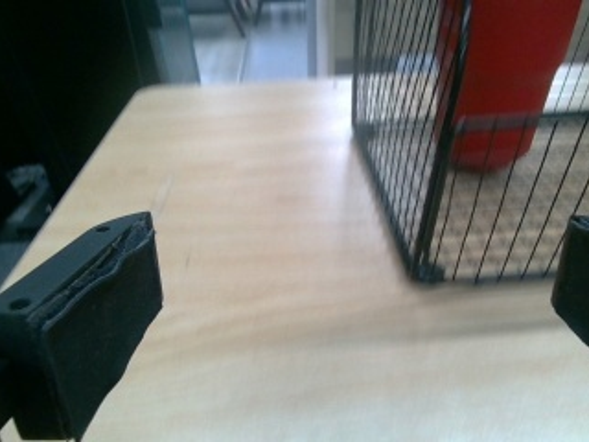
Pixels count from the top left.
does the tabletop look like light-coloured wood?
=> yes, it does
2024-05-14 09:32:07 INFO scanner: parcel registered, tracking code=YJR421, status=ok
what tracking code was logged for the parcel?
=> YJR421
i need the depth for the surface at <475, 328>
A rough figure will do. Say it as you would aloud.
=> Twenty centimetres
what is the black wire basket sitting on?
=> a light wooden table
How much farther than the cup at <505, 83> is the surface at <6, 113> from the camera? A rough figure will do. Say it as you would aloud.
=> Ninety-six centimetres
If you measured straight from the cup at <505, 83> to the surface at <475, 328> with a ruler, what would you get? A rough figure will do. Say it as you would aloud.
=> Seventeen centimetres
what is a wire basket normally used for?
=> holding or storing things
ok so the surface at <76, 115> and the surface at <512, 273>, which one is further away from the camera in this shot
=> The surface at <76, 115>
